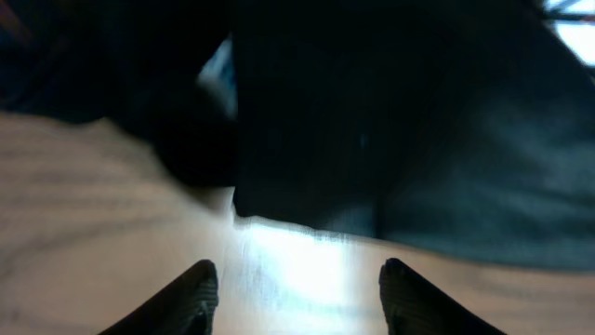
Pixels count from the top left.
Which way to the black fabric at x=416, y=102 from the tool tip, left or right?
right
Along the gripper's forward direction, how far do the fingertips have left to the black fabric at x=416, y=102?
1.0in
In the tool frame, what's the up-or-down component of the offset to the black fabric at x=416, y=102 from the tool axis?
1.9in up
